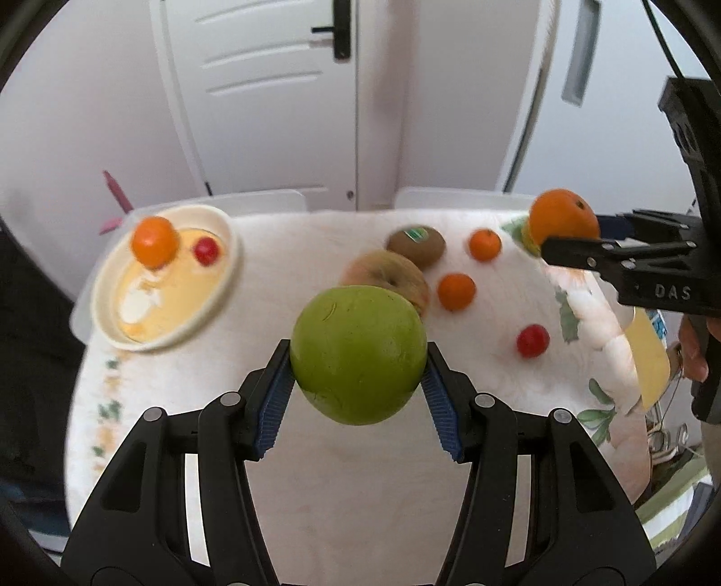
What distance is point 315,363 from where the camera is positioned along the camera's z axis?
8.5 cm

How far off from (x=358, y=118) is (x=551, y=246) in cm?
107.2

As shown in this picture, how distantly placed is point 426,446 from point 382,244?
211 millimetres

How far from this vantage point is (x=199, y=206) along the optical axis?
0.980 ft

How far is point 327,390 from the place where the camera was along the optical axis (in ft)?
0.27

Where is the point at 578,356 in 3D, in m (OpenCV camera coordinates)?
(0.236, 0.086, 0.219)

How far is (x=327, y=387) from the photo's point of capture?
8.3cm

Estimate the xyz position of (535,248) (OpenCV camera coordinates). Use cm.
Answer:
(20.9, -3.2, 27.9)

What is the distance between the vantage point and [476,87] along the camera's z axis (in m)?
0.38

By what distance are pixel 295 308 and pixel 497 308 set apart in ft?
0.66

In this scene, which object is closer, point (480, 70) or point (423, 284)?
point (423, 284)

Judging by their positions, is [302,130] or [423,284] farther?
[302,130]

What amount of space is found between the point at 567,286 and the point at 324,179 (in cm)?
116.3

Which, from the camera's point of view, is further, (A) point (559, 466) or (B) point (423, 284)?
(B) point (423, 284)

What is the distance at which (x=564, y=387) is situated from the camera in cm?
20.1

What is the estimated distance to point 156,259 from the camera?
10.04 inches

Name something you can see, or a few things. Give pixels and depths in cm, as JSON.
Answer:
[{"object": "green apple", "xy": [358, 354], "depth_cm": 8.6}]

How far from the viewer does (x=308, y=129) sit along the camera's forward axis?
40.85 inches
